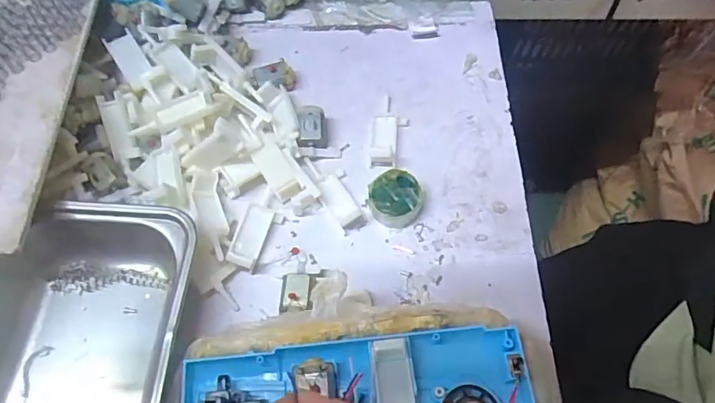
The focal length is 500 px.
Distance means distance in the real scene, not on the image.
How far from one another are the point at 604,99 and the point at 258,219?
953 mm

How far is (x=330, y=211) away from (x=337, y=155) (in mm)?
42

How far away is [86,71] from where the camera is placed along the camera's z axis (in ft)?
1.057

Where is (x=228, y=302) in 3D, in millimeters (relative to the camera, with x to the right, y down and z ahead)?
(-76, 59, 292)

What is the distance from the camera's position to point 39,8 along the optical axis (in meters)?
0.315

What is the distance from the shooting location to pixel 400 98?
358 mm

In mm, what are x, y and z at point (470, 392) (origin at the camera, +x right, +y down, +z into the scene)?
(54, 91, 237)

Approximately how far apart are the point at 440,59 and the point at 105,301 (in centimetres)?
27.8

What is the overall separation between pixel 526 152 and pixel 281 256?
0.925 meters

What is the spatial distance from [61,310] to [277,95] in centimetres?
18.6

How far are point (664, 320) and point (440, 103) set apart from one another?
0.209m

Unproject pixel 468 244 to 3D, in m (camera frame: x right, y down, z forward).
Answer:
(0.069, 0.026, 0.309)

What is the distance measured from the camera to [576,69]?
3.202 feet

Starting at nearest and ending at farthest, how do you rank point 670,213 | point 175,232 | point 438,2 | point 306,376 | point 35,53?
1. point 306,376
2. point 175,232
3. point 35,53
4. point 438,2
5. point 670,213

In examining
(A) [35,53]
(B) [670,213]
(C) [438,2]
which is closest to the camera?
(A) [35,53]

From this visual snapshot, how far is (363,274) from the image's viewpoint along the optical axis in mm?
299

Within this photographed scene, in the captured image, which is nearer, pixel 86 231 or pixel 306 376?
pixel 306 376

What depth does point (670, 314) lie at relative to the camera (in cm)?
33.0

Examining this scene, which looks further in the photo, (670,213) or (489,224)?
(670,213)

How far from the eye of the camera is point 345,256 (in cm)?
30.5

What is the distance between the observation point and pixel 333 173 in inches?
12.88

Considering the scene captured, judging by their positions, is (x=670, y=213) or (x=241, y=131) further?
(x=670, y=213)

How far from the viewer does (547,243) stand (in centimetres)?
100.5
